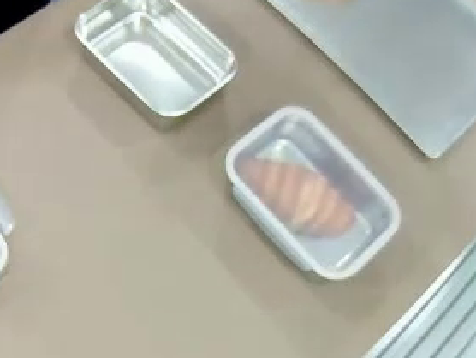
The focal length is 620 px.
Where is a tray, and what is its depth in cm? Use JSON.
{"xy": [413, 40], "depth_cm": 80.2}
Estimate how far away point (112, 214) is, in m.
0.702
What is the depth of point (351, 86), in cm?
77.1
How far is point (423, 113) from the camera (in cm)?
76.7
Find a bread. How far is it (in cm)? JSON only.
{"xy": [295, 190], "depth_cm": 69.5}
